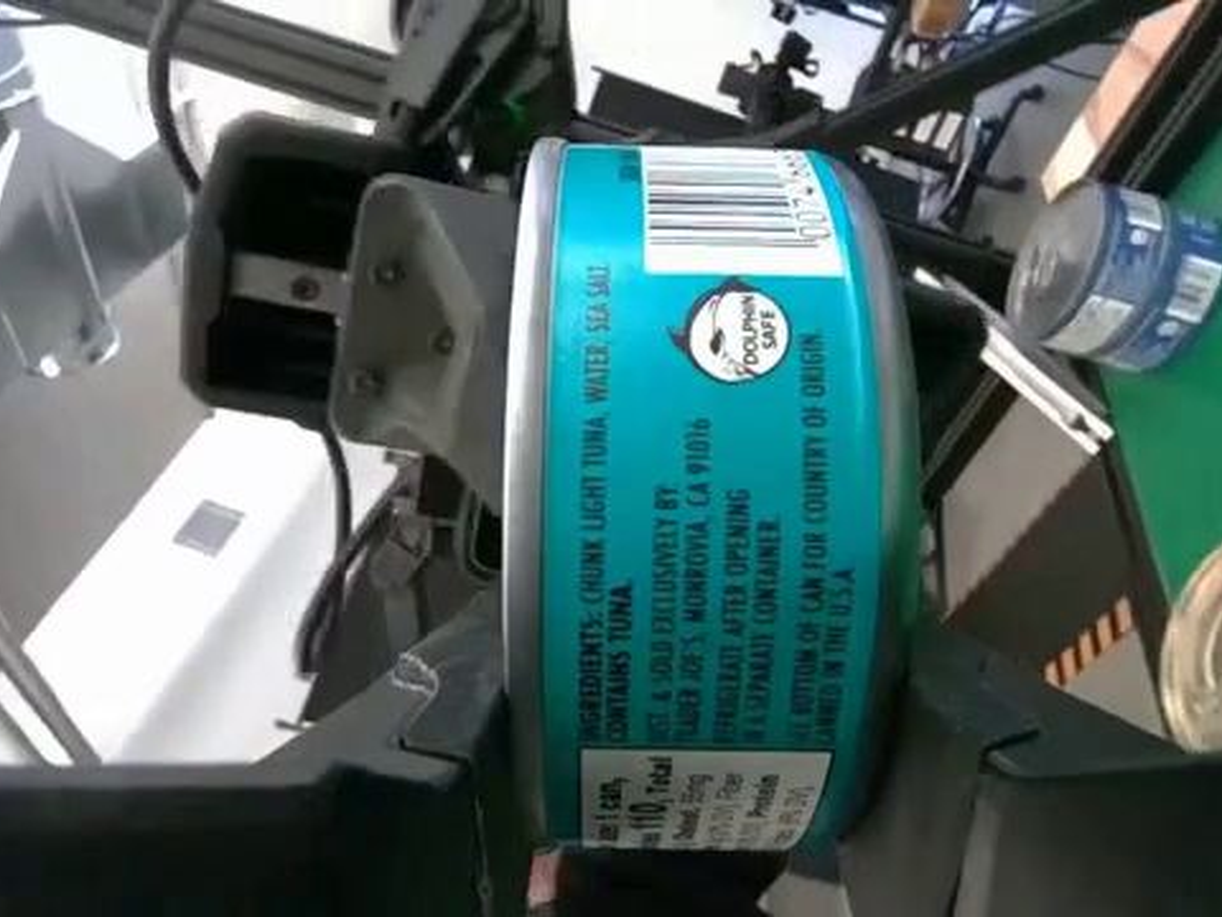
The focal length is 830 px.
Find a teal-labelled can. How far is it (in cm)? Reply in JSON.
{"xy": [716, 510], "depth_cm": 7.2}
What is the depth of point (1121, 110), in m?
0.545
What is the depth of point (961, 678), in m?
0.070
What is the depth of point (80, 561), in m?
3.206
